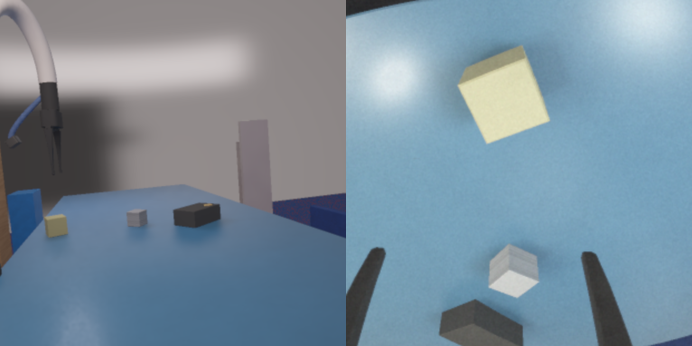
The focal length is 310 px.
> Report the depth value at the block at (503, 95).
Roughly 0.209 metres
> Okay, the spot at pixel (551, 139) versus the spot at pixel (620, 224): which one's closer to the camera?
The spot at pixel (551, 139)
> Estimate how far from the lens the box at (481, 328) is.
Roughly 0.411 metres
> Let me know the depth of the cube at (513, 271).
Roughly 0.336 metres
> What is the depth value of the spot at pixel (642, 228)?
Roughly 0.365 metres
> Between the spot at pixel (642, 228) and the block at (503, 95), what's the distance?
Roughly 0.262 metres
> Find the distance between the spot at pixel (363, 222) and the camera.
Roughly 0.345 metres
